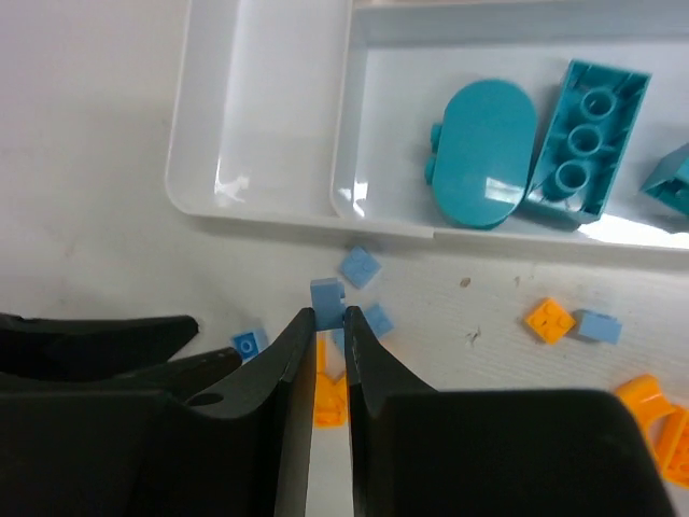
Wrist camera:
The real width of the light blue brick is roughly 1.2 cm.
Comparing the small light blue lego with the light blue brick, the object at greater depth is the light blue brick.
Side to side, the width of the small light blue lego is about 1.1 cm.
From the look of it, the orange square is 19.3 cm from the camera.
